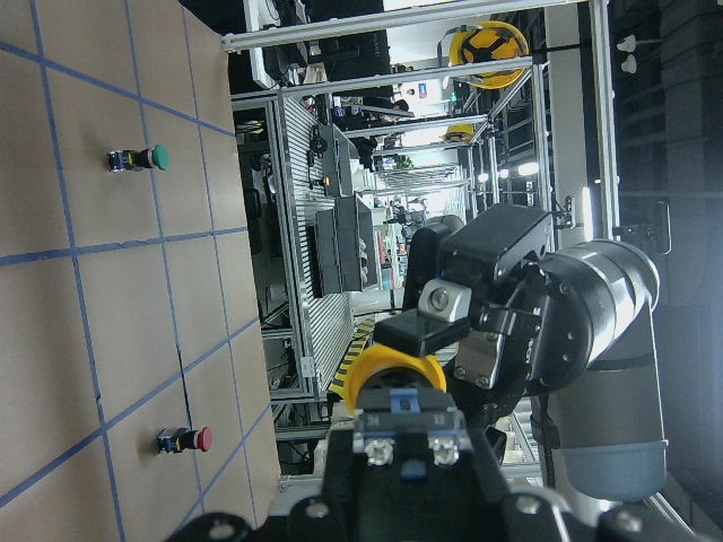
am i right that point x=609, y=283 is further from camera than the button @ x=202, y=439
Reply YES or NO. NO
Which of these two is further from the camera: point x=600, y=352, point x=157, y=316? point x=157, y=316
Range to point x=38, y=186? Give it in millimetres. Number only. 627
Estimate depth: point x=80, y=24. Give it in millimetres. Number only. 739
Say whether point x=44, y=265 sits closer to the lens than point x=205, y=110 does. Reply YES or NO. YES
